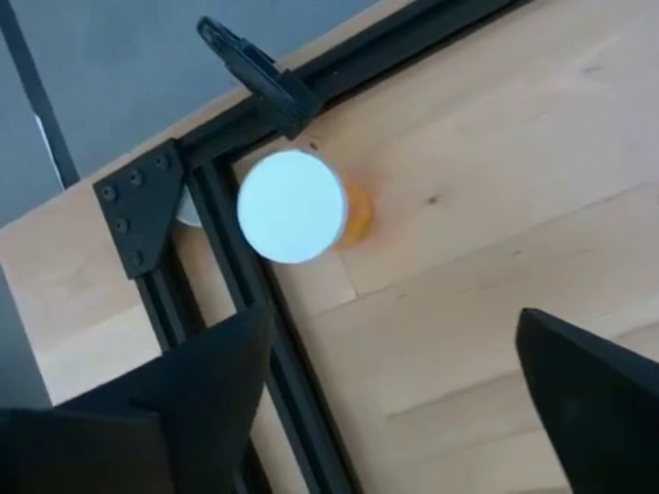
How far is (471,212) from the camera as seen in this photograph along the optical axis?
221mm

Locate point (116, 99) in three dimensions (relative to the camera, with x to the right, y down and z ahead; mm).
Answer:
(-624, -432, 1337)

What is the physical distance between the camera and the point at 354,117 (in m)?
0.238

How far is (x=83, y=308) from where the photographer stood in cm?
30.9

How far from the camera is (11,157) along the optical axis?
1.490 meters

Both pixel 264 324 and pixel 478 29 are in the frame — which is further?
pixel 478 29

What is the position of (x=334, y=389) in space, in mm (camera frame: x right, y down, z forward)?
(3, 81, 251)

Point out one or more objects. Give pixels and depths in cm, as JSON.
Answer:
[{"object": "orange bottle", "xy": [294, 206], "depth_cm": 18.1}]

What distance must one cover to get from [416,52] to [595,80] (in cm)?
8.5

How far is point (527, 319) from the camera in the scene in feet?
0.322

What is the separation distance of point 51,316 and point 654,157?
0.375 meters

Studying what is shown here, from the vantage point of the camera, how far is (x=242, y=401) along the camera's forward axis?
3.31 inches

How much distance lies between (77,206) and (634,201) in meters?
0.327

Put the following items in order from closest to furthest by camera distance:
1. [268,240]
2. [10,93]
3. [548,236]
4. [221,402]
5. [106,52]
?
[221,402] → [268,240] → [548,236] → [106,52] → [10,93]

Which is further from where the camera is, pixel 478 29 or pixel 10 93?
pixel 10 93

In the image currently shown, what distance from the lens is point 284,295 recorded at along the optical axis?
258mm

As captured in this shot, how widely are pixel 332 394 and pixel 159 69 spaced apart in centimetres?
127.5

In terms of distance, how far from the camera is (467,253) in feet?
0.731
